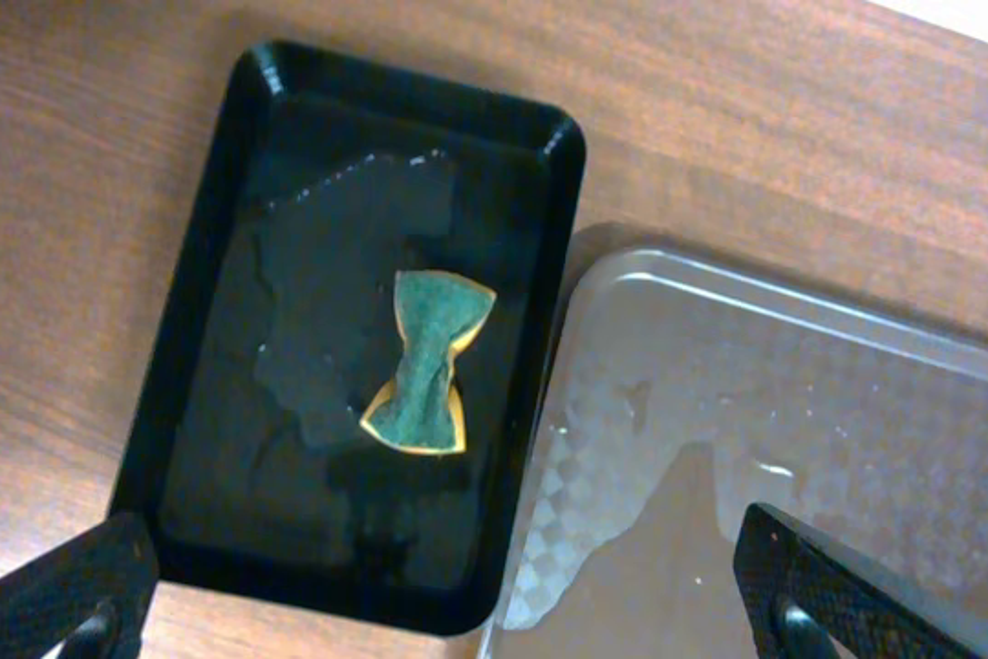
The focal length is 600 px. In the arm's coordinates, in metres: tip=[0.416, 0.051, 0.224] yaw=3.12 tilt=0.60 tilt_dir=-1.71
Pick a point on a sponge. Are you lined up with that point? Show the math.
Sponge: at (414, 418)
Where the gripper would land if it went straight down: (416, 454)
Gap right in the image ~ -0.001 m
Gap up in the image ~ 0.018 m
Image right, in the arm's axes = (cos(yaw), sin(yaw)) = (cos(3.12), sin(3.12)) = (-1.000, 0.022)
Image up, in the arm's axes = (-sin(yaw), cos(yaw)) = (-0.022, -1.000)
Move = gap right * image right + gap up * image up = -0.001 * (-1.000, 0.022) + 0.018 * (-0.022, -1.000) = (0.001, -0.018) m
New position = tip + move = (0.416, 0.051) + (0.001, -0.018) = (0.417, 0.033) m
Distance to move = sqrt(0.001**2 + (-0.018)**2) = 0.018 m
Lined up (within 0.02 m)? 0.018 < 0.02, so yes
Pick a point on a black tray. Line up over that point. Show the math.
Black tray: at (385, 171)
Where the gripper would land if it went straight down: (416, 454)
Gap right in the image ~ -0.019 m
Gap up in the image ~ 0.159 m
Image right, in the arm's axes = (cos(yaw), sin(yaw)) = (cos(3.12), sin(3.12)) = (-1.000, 0.022)
Image up, in the arm's axes = (-sin(yaw), cos(yaw)) = (-0.022, -1.000)
Move = gap right * image right + gap up * image up = -0.019 * (-1.000, 0.022) + 0.159 * (-0.022, -1.000) = (0.016, -0.159) m
New position = tip + move = (0.416, 0.051) + (0.016, -0.159) = (0.432, -0.108) m
Distance to move = sqrt(0.016**2 + (-0.159)**2) = 0.160 m
Already lined up (within 0.02 m)? 0.160 >= 0.02, so no
